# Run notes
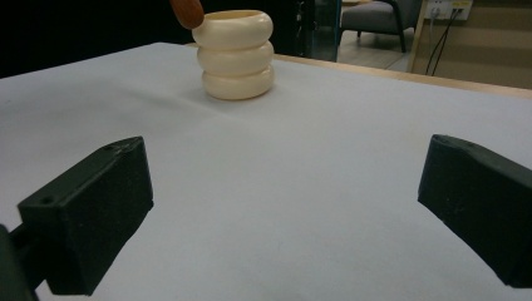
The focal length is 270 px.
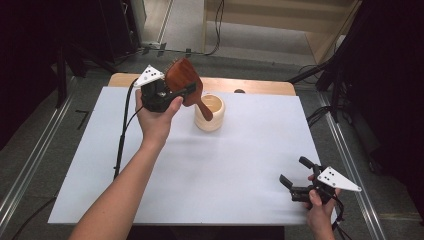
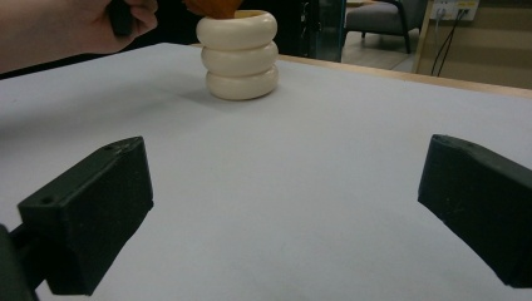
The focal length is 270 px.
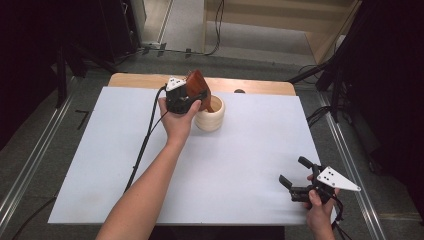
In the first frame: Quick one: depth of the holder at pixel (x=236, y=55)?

Roughly 33.2 centimetres

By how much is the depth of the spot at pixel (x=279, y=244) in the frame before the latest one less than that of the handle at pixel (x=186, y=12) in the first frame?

12.6 centimetres

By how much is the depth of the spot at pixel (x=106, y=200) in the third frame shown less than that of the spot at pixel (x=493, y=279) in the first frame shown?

7.7 centimetres

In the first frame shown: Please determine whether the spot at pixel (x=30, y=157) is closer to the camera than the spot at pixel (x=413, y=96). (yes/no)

Yes

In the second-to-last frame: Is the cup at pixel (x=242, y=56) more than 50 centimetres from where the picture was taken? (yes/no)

No

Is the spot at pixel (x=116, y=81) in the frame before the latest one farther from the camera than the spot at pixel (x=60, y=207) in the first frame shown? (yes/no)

Yes

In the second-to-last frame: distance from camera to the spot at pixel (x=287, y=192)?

Roughly 20.9 centimetres

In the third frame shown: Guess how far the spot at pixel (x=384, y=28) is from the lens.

Roughly 293.4 centimetres

